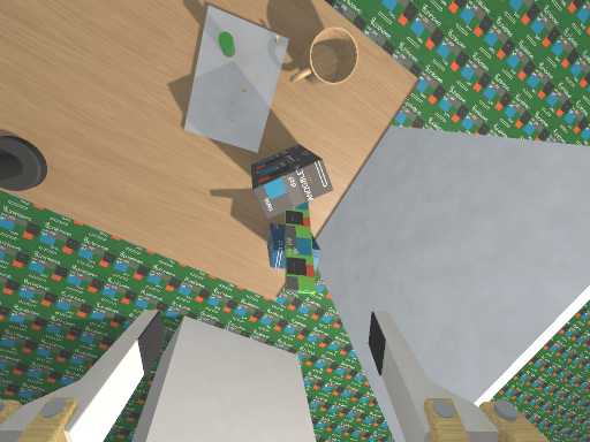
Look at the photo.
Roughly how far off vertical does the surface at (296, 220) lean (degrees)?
32

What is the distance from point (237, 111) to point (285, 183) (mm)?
207

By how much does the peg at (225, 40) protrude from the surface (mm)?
69

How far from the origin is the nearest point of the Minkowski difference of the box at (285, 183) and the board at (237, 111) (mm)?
16

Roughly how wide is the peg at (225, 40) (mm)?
21

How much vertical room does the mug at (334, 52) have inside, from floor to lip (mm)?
89

